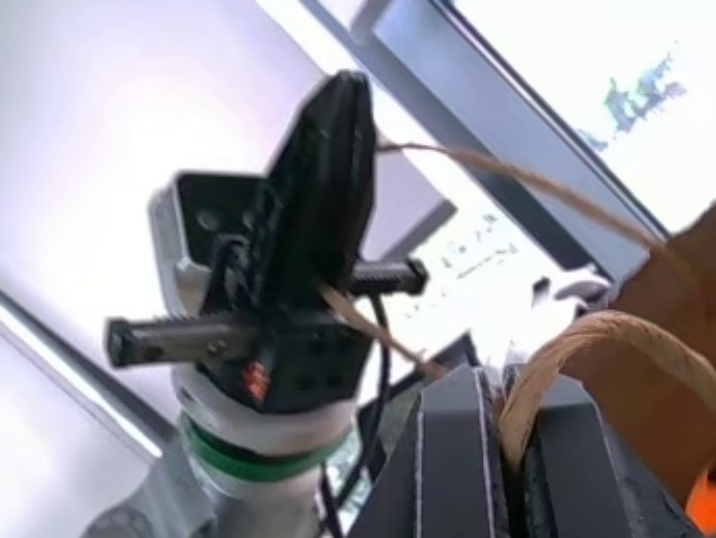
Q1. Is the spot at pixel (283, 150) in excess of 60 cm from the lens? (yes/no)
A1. no

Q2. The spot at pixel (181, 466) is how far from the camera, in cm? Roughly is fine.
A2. It's 31 cm away.

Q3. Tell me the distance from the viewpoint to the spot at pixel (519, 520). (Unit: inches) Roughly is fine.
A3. It's 3 in away.

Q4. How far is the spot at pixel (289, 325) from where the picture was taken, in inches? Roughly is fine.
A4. 10 in.

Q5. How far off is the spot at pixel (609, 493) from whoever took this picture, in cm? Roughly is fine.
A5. About 7 cm from the camera.

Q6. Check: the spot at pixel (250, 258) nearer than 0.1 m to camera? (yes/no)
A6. no

